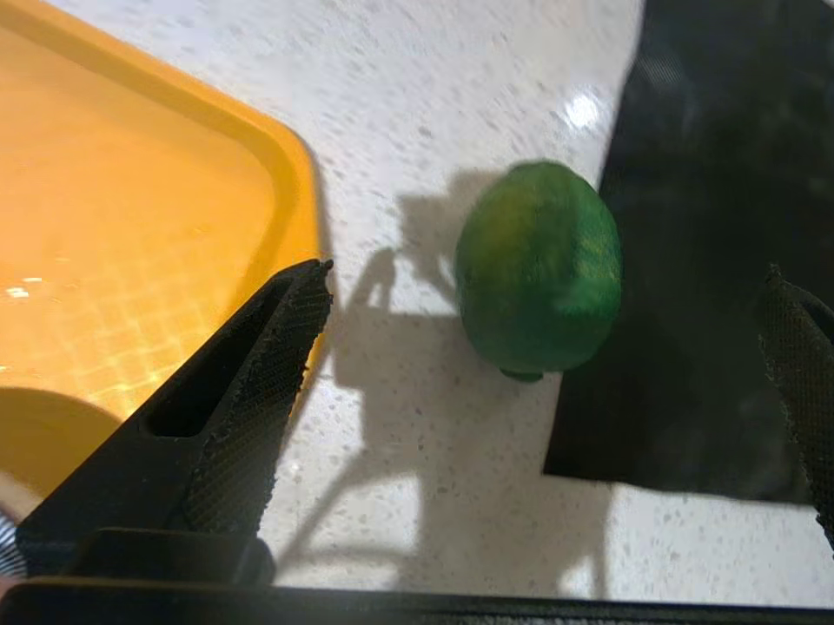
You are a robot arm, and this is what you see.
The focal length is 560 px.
**Question:** the round dark green lime how wide
**Answer:** approx. 0.063 m

**Question:** Give the depth of the black mat relative to the camera.
**Answer:** approx. 0.292 m

**Question:** Let me know the depth of the round dark green lime.
**Answer:** approx. 0.194 m

